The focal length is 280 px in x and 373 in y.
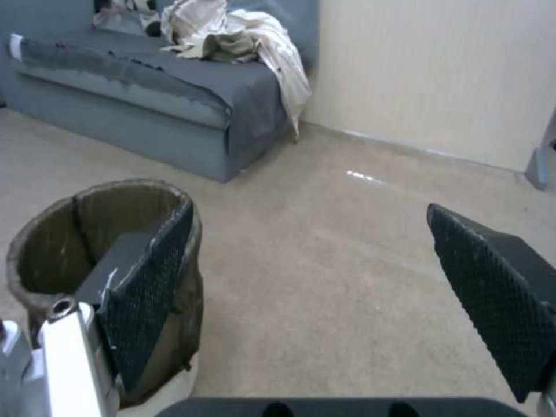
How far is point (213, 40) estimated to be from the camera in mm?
1142

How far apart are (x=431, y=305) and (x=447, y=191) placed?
58.6cm

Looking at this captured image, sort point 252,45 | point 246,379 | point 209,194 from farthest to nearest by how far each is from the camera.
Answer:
point 252,45 > point 209,194 > point 246,379

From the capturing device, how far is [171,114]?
102.5cm

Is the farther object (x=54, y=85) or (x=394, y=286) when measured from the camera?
(x=54, y=85)

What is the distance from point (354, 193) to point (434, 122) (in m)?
0.62

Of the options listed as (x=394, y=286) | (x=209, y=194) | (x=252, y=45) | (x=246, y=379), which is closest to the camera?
(x=246, y=379)

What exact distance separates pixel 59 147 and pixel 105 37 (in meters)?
0.47

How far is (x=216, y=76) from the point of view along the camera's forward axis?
39.51 inches

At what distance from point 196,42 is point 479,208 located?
1.28 metres

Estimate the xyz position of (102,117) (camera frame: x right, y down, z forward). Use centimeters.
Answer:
(-74.9, -30.8, 121.0)

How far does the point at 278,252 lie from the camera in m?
0.79

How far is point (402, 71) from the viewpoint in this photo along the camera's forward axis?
1.34 meters

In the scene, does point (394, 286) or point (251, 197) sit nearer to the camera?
point (394, 286)

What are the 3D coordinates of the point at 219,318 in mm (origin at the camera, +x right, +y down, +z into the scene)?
(-123, 173, 617)

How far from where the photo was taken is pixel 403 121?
141.1cm

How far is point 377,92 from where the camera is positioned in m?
1.41

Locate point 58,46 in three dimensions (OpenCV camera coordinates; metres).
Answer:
(-0.896, -0.517, 1.154)

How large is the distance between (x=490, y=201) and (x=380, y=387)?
89.6cm

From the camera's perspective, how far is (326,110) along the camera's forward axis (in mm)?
1543

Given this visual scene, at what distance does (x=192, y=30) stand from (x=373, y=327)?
1.27 metres

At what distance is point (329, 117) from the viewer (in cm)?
154.6

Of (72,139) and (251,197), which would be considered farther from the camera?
(72,139)
